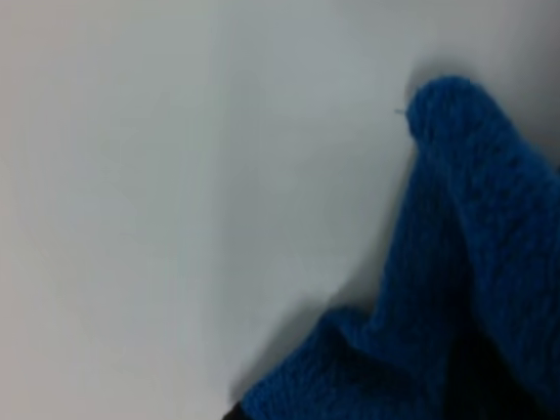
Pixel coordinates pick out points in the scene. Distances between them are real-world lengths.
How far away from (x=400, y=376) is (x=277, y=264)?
34 millimetres

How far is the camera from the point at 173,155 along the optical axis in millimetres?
128

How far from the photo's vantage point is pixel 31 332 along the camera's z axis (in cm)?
14.8

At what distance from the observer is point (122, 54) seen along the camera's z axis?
0.411 feet

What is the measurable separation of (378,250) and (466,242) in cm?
1.8

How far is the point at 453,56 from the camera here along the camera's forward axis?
0.377 ft

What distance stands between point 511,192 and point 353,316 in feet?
0.139

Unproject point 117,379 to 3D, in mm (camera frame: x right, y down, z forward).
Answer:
(-38, 40, 147)

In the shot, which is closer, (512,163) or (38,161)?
(512,163)

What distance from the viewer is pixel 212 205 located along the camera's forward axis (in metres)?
0.130

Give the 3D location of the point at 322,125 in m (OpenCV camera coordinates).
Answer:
(0.008, -0.017, 0.122)

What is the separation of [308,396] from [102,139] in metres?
0.071

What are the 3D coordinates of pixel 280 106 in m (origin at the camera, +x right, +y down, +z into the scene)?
(0.000, -0.020, 0.122)

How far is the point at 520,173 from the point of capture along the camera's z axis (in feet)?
0.362

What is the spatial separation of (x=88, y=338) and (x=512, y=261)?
0.095m

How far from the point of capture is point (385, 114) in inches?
4.71

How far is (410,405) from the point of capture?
0.417 feet

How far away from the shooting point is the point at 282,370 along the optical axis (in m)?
0.138

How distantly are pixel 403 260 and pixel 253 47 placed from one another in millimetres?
51
